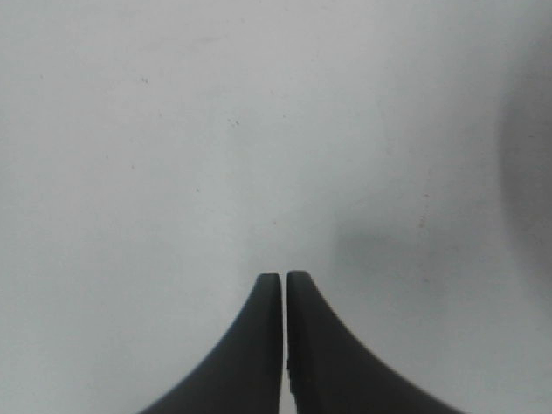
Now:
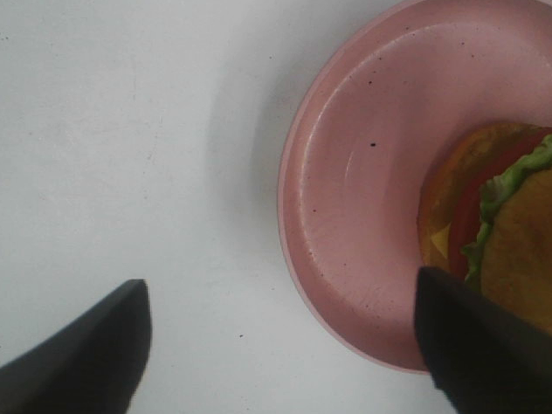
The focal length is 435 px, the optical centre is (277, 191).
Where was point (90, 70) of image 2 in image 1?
[331, 124]
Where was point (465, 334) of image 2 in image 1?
on the gripper
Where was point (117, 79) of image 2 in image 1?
[364, 127]
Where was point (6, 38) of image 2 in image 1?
[238, 112]
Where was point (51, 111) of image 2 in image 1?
[294, 183]
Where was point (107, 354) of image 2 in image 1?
on the gripper
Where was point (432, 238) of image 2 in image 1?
out of view
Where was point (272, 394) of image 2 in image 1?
out of view
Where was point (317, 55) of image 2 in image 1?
out of view
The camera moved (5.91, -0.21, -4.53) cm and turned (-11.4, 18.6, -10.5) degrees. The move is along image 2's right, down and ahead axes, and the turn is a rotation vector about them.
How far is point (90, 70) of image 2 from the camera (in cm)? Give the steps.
In image 1: (331, 124)
Lens distortion: small
Without the rotation = (331, 124) rotated by (11.4, -18.6, 10.5) degrees = (208, 29)
Disparity in x = 208 - 90 = 118 px
Pixels from centre = 208 - 277 = -69 px
Depth = (focal length * move right - pixels from centre * move ahead) / disparity = (435 * 5.91 - (-69) * (-4.53)) / 118 = (2570.85 - 312.57) / 118 = 2258.28 / 118 = 19.1 cm
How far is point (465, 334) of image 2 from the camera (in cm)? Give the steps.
In image 1: it moves with the camera, so can't triangulate
Depth: about 9.4 cm
